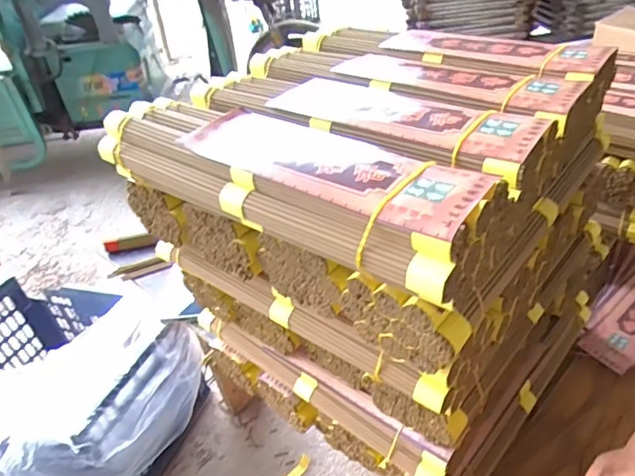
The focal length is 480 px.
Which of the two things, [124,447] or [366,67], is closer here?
[366,67]

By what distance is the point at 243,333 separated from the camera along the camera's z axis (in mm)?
514

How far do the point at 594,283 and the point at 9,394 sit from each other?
0.973 m

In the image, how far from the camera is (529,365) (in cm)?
48.9

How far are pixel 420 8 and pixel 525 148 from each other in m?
2.142

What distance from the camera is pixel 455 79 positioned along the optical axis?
39.2 centimetres

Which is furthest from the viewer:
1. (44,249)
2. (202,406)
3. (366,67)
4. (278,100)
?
(44,249)

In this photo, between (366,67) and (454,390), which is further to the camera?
(366,67)

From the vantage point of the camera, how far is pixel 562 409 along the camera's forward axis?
52.1cm

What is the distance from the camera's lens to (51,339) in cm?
122.3

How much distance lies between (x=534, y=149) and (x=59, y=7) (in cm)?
217.0

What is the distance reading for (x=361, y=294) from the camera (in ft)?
0.977

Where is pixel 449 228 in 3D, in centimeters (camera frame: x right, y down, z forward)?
(6.3, -0.5, 22.7)

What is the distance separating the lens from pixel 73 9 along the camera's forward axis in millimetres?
1995

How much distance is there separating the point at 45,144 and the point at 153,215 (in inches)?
72.73

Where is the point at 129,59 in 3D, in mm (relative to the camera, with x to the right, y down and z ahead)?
(-726, -694, 1920)

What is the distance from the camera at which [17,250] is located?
1.757 metres

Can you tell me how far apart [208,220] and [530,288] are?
0.263 meters

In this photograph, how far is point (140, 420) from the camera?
2.903 feet

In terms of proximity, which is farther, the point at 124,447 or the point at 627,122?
the point at 124,447

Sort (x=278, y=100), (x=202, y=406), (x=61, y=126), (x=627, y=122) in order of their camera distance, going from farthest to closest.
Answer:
(x=61, y=126)
(x=202, y=406)
(x=627, y=122)
(x=278, y=100)

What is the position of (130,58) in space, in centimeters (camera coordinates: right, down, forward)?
(-72.7, -70.1, 193.2)

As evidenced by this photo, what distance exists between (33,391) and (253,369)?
1.832 ft
